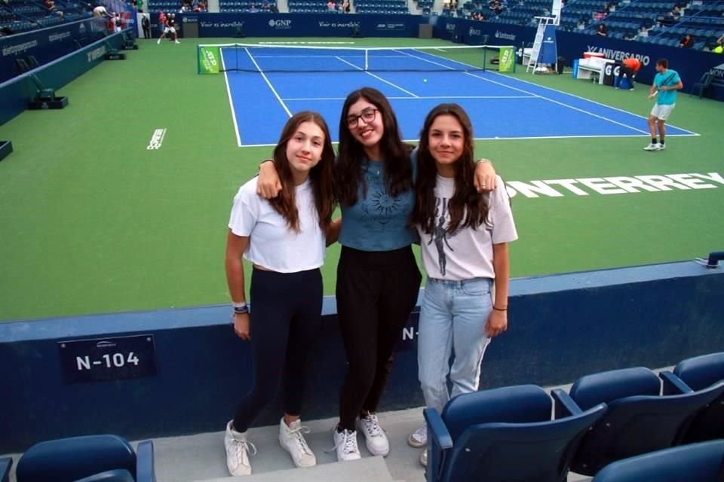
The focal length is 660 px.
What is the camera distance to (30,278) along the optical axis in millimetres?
6809

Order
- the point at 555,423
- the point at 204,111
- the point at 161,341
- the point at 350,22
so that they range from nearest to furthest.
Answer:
the point at 555,423, the point at 161,341, the point at 204,111, the point at 350,22

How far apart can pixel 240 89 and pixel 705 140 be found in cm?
1230

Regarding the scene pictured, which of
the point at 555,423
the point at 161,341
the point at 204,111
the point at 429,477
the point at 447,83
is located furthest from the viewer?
the point at 447,83

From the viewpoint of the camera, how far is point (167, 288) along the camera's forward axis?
6.64 metres

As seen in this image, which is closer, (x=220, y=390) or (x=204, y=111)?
(x=220, y=390)

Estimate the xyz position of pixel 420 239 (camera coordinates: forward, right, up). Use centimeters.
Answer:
(353, 31, 1)

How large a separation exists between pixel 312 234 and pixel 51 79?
17.2 m

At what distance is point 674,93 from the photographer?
487 inches

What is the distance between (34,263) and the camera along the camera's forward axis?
7.14 meters

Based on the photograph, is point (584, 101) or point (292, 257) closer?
point (292, 257)

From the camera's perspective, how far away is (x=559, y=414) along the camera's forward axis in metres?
3.14

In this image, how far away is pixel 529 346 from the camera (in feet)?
14.8

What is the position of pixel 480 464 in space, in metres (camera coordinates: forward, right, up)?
(2.81, 0.50, -0.95)

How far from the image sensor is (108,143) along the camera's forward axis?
41.7 ft

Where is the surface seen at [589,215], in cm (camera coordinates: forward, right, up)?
(902, 309, 34)

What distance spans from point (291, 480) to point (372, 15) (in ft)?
127

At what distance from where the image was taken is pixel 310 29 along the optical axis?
126 feet

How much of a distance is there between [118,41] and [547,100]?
19.7m

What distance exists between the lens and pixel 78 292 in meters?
6.52

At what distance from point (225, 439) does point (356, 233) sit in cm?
154

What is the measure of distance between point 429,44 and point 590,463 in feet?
116

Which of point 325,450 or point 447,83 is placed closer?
point 325,450
